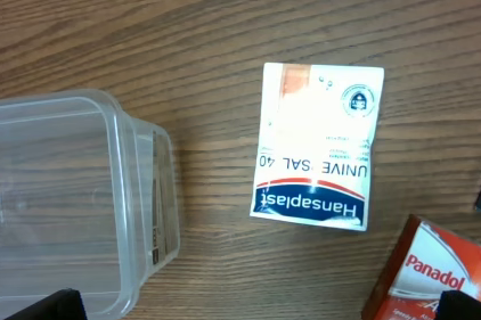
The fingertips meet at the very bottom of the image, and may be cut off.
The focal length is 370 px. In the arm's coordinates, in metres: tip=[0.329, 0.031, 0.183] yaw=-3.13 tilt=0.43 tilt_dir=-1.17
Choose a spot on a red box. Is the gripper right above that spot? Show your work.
Red box: at (438, 263)
Spot straight below the gripper: (294, 220)
Gap right in the picture: about 0.093 m
Gap up in the picture: about -0.025 m
Picture right, in the arm's axes = (cos(yaw), sin(yaw)) = (cos(-3.13), sin(-3.13)) = (-1.000, -0.012)
Picture up, in the arm's axes = (-sin(yaw), cos(yaw)) = (0.012, -1.000)
Move = gap right * picture right + gap up * picture up = 0.093 * (-1.000, -0.012) + (-0.025) * (0.012, -1.000) = (-0.093, 0.024) m
Goal = tip + move = (0.329, 0.031) + (-0.093, 0.024) = (0.236, 0.055) m
Distance to move = sqrt((-0.093)^2 + 0.024^2) = 0.096 m
Lined up (within 0.02 m)? 0.096 >= 0.02, so no
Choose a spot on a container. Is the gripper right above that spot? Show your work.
Container: at (43, 218)
Spot straight below the gripper: (294, 220)
Gap right in the picture: about -0.225 m
Gap up in the picture: about -0.012 m
Picture right, in the arm's axes = (cos(yaw), sin(yaw)) = (cos(-3.13), sin(-3.13)) = (-1.000, -0.012)
Picture up, in the arm's axes = (-sin(yaw), cos(yaw)) = (0.012, -1.000)
Move = gap right * picture right + gap up * picture up = -0.225 * (-1.000, -0.012) + (-0.012) * (0.012, -1.000) = (0.225, 0.015) m
Goal = tip + move = (0.329, 0.031) + (0.225, 0.015) = (0.554, 0.046) m
Distance to move = sqrt(0.225^2 + 0.015^2) = 0.225 m
Lined up (within 0.02 m)? 0.225 >= 0.02, so no
